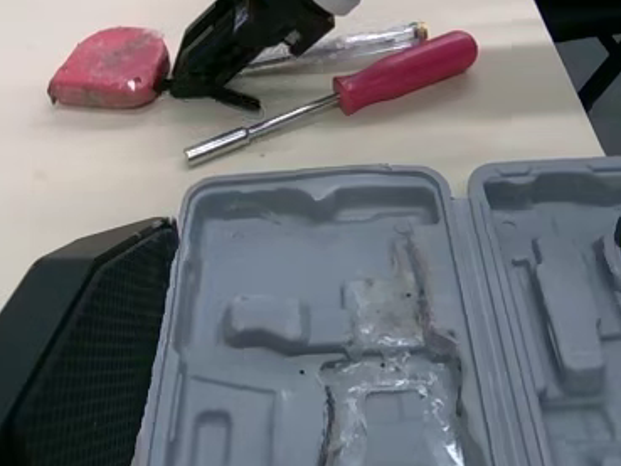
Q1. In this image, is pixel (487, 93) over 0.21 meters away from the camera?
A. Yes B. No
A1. A

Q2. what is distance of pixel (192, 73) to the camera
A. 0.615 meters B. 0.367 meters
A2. B

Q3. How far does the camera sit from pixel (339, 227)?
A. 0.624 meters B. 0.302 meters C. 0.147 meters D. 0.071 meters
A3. B

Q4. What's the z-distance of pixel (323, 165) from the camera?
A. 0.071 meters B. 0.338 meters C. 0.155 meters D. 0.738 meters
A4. B

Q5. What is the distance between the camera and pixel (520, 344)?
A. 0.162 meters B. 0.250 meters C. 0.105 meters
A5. B

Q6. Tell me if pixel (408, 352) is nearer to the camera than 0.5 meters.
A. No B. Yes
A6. B

